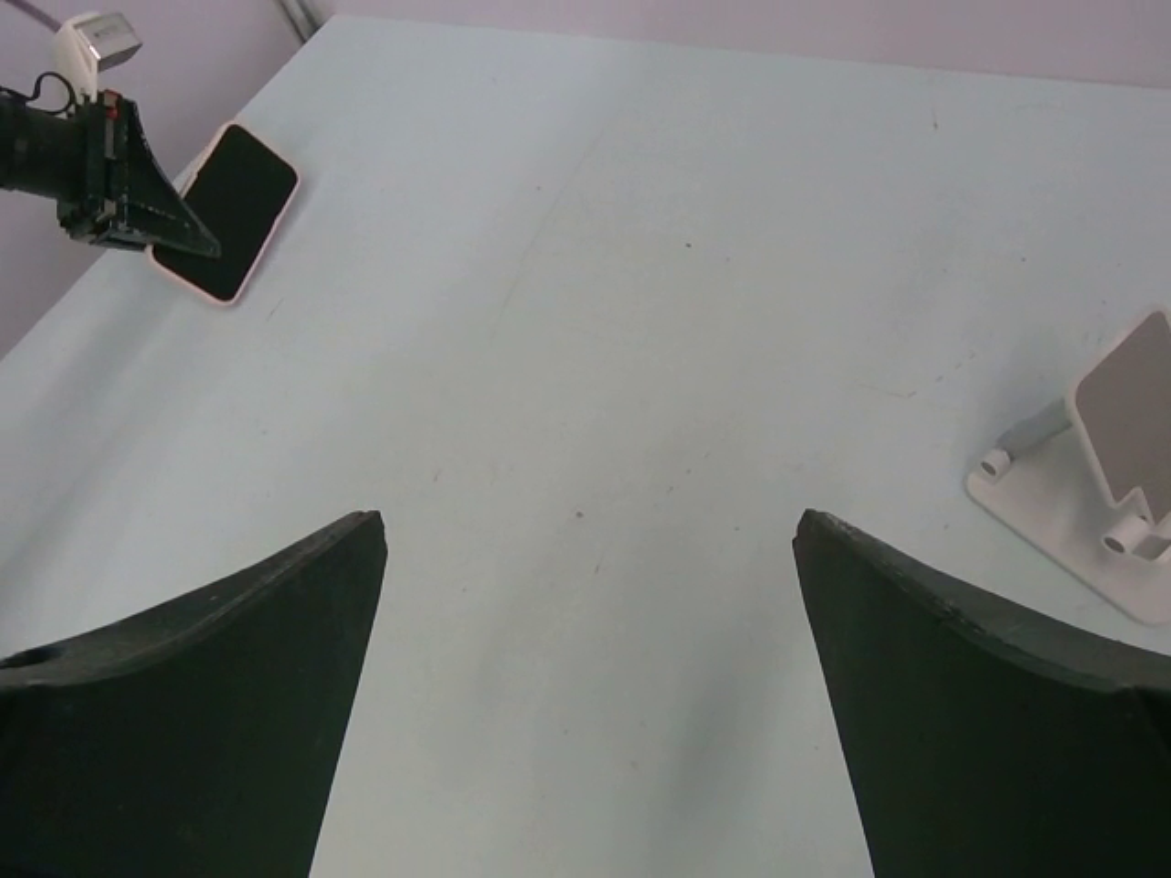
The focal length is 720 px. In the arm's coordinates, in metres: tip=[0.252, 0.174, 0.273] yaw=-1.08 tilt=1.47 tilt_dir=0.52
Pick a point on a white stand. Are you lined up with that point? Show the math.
White stand: at (1047, 458)
Where the gripper would land, going straight down: (712, 749)
Offset right in the image ≈ 0.198 m
Offset up in the image ≈ 0.140 m
Image right, in the arm's axes = (cos(yaw), sin(yaw)) = (cos(-1.08), sin(-1.08)) = (0.471, -0.882)
Image up, in the arm's axes = (-sin(yaw), cos(yaw)) = (0.882, 0.471)
Move = offset right · image right + offset up · image up = 0.198 · (0.471, -0.882) + 0.140 · (0.882, 0.471) = (0.217, -0.109) m
Target = tip + move = (0.252, 0.174) + (0.217, -0.109) = (0.469, 0.065) m
Length of the move = √(0.217² + (-0.109)²) = 0.243 m
Lined up (within 0.02 m)? 0.243 ≥ 0.02, so no
